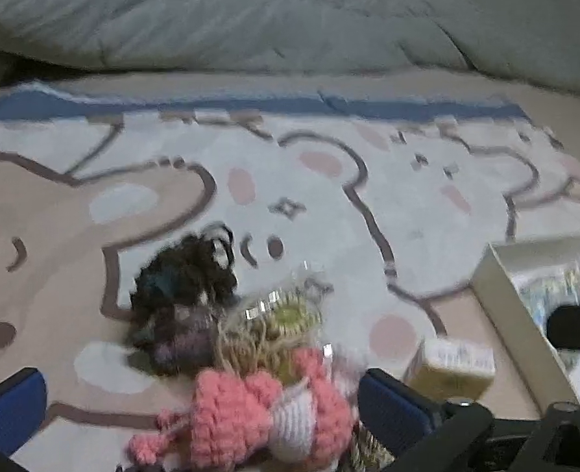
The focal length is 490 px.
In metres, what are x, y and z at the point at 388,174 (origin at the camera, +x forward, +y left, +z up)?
(0.554, -0.116, 0.070)

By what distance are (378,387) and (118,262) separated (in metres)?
0.302

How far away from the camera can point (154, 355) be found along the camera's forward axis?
0.313m

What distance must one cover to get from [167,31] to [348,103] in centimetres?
27.8

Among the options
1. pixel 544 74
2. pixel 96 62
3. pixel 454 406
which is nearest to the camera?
pixel 454 406

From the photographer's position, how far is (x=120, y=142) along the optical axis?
1.590 ft

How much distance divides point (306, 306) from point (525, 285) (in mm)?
243

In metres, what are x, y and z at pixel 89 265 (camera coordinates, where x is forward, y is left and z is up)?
(0.372, 0.163, -0.024)

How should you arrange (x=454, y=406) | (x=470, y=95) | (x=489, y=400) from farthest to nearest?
1. (x=470, y=95)
2. (x=489, y=400)
3. (x=454, y=406)

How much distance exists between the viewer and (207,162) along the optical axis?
1.600 feet

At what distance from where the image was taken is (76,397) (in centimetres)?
28.6

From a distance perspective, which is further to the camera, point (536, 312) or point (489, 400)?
point (536, 312)

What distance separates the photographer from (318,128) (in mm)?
584

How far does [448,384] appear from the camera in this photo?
286 millimetres

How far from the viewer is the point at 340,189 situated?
0.511 meters

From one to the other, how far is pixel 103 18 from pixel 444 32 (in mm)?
621

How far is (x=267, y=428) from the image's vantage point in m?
0.265

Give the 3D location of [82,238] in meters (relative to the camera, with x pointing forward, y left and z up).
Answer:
(0.390, 0.177, -0.001)

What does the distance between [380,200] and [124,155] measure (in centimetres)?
27.2

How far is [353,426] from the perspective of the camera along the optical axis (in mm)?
279

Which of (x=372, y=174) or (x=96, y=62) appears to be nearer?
(x=372, y=174)

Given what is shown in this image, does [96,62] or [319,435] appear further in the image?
[96,62]

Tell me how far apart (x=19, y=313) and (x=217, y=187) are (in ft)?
0.736
